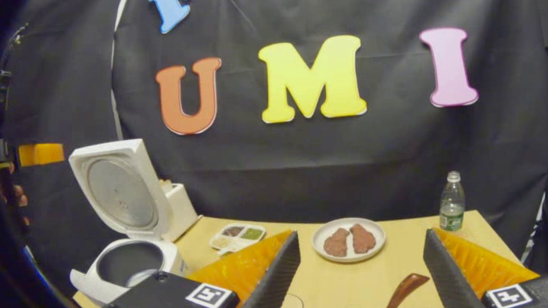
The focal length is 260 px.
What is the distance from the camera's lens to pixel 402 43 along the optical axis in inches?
26.16

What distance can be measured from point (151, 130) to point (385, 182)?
97.8 cm

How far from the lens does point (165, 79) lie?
95.7cm

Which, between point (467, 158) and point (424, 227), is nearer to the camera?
point (424, 227)

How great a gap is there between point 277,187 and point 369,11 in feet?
2.56

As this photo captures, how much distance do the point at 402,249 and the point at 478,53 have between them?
76.4cm

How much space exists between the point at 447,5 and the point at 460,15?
0.211ft

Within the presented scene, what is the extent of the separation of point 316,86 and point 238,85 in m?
0.29

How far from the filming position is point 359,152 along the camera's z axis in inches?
30.49

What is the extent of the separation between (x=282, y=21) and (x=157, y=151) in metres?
0.78

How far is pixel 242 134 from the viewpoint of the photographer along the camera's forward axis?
0.91m

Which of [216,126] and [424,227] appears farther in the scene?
[216,126]

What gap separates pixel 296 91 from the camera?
82.6 centimetres

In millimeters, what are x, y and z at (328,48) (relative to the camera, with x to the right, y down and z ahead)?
(165, -404, 760)

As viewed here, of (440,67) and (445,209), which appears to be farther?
(440,67)

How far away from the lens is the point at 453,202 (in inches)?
17.59

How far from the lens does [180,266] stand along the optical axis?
18.05 inches

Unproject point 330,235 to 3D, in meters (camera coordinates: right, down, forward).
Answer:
(0.149, 0.272, 0.680)

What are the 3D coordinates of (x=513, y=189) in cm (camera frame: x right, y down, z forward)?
(87.8, 18.4, 60.3)

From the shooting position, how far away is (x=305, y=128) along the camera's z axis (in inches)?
32.84

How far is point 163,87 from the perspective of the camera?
3.168 ft
